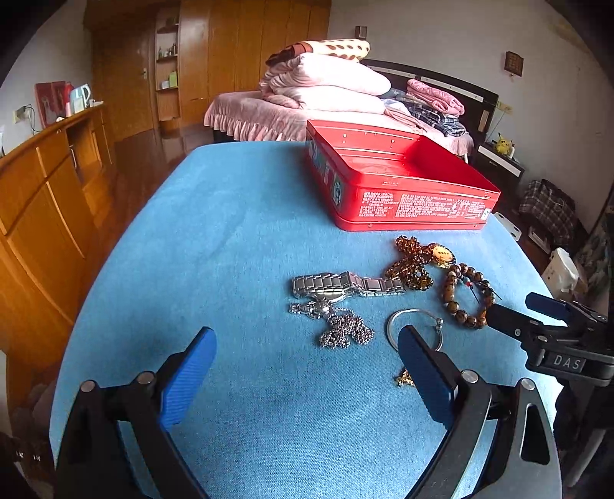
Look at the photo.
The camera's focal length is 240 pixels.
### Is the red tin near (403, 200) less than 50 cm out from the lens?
yes

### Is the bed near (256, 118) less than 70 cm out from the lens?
no

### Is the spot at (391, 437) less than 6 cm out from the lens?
no

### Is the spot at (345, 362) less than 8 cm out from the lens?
no

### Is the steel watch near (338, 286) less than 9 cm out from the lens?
no

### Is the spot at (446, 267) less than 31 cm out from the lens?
yes

